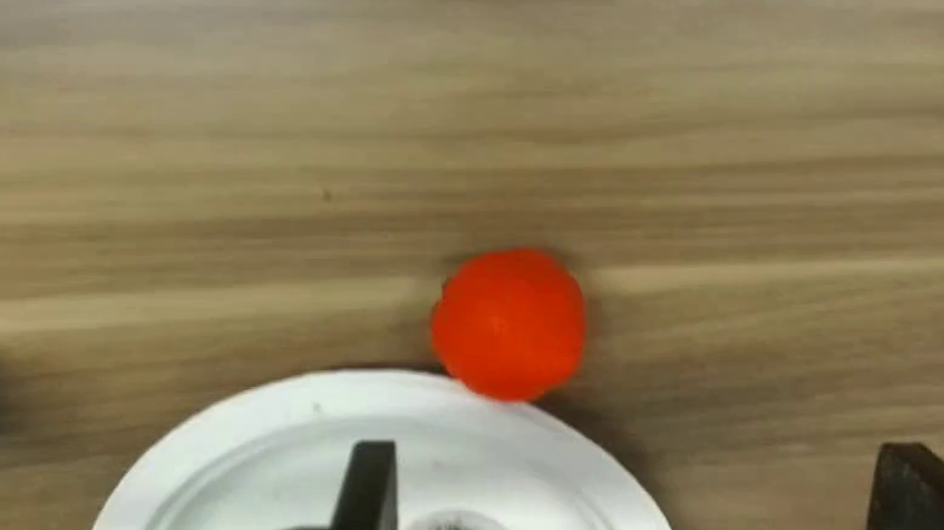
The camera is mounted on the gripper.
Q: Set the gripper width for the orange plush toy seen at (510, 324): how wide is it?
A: It's about 4.5 centimetres across.
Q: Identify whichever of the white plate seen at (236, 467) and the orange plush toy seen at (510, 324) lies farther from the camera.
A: Farther: the white plate
